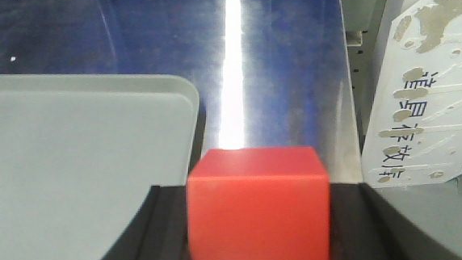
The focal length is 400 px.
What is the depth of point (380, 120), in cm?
92.4
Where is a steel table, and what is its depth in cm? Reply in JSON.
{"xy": [243, 44], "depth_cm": 42.0}
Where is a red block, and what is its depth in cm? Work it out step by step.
Location: (258, 226)
Edges: (188, 228), (329, 228)
Apparent span = 329 - 188 = 141 px
Actual span ≈ 3.3 cm
Distance from the camera = focal length · actual span / apparent span = 400 · 3.3 / 141 = 9.4 cm
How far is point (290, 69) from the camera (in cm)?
39.3
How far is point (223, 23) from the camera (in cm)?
44.3
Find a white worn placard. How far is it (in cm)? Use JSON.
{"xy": [440, 85], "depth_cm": 84.4}
